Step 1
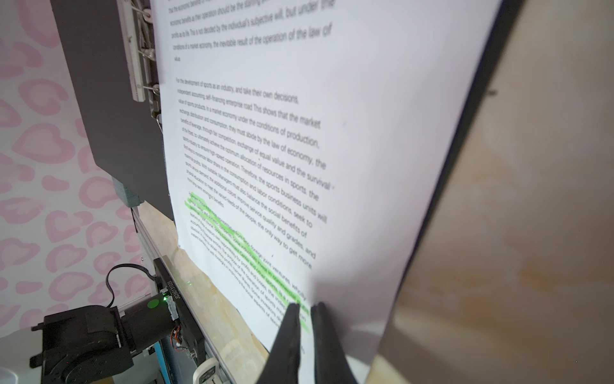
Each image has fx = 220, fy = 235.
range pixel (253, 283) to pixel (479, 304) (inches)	5
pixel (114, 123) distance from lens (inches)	10
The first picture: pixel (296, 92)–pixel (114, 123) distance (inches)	12
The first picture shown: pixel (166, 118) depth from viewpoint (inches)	7
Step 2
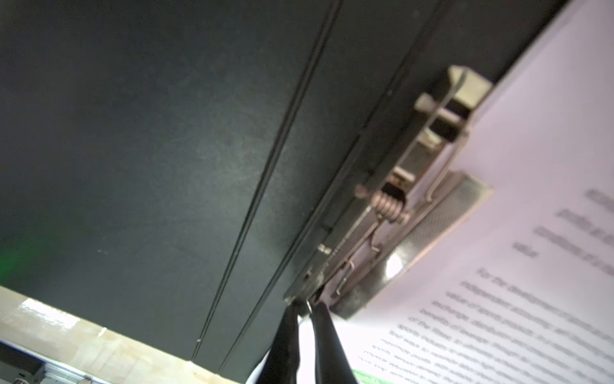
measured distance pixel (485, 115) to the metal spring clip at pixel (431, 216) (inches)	1
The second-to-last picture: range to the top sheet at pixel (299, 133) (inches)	3
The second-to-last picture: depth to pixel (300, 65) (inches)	3
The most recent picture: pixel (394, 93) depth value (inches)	2
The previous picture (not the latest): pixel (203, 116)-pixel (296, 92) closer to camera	pixel (296, 92)
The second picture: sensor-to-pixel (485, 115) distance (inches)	2
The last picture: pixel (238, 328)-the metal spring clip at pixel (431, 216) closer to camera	metal spring clip at pixel (431, 216)
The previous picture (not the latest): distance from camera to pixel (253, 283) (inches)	6
